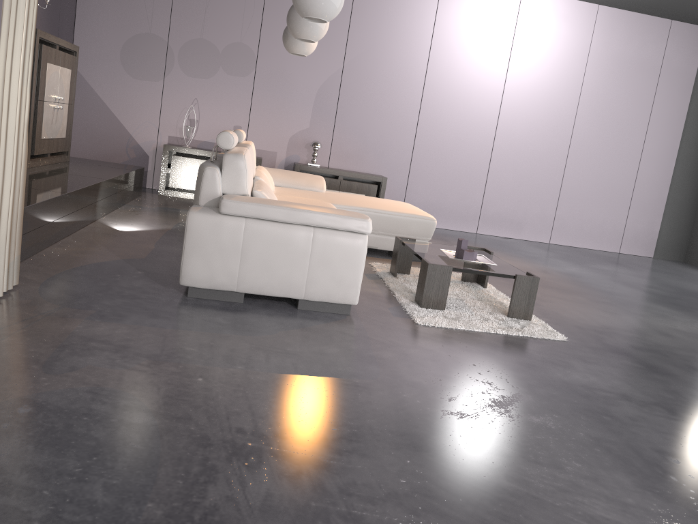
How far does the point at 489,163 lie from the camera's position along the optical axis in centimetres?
754

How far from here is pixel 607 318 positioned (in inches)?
162

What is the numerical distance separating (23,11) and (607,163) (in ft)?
23.1

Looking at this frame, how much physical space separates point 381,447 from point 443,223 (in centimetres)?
588

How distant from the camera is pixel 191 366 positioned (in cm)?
224

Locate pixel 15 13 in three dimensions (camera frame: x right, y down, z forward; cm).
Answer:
(-133, -87, 241)

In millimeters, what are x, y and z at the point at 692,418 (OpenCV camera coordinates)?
(1428, 775, 2512)

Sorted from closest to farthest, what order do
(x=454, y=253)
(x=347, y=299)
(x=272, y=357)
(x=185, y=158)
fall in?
(x=272, y=357)
(x=347, y=299)
(x=454, y=253)
(x=185, y=158)

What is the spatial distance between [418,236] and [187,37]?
371 centimetres

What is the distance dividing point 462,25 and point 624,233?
3451mm

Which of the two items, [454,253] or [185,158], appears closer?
[454,253]

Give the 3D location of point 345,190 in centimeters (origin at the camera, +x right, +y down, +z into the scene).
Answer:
(-4, -48, 692)

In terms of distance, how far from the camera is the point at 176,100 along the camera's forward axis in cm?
690

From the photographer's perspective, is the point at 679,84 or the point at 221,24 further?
the point at 679,84

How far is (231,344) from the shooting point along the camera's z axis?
8.28 feet

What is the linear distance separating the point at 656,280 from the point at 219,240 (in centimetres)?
495

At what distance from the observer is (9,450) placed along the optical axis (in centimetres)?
155

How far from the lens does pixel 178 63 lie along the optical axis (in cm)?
684

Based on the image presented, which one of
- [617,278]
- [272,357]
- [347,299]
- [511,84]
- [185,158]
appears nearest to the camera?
[272,357]

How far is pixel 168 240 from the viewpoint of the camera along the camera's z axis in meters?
4.37

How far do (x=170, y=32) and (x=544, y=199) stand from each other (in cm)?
495

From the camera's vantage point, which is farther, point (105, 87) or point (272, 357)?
point (105, 87)

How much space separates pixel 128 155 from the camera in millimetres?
6933
